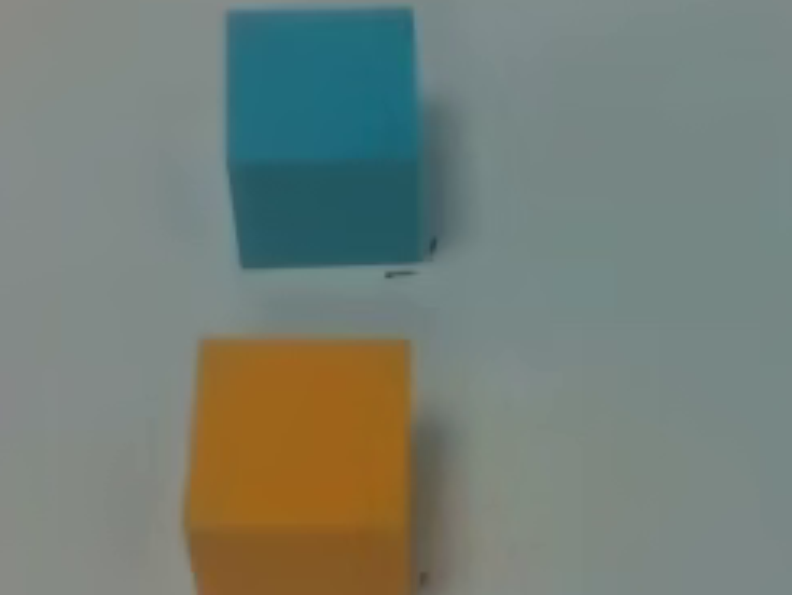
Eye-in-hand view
[request] Would you mind estimating how wide the matte blue cube at (328, 127) is?
[reply] Somewhere near 3.9 cm.
[request] From where this photo was taken, how far away is the matte blue cube at (328, 127)?
[reply] Somewhere near 40.9 cm.
[request] depth of the orange cube at (299, 483)
[reply] That's 36.0 cm.
